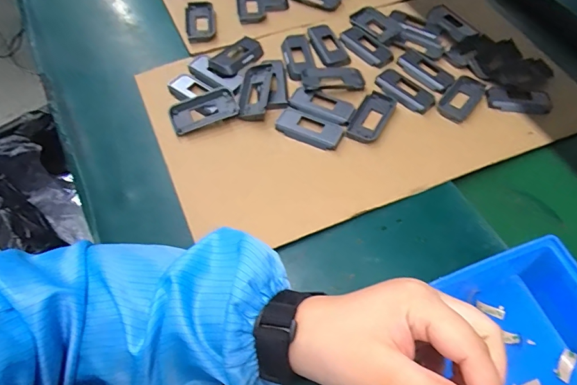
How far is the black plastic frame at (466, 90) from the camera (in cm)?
46.5
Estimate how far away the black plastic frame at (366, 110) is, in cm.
44.5
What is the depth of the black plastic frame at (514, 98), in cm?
47.0
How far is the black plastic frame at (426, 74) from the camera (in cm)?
48.1
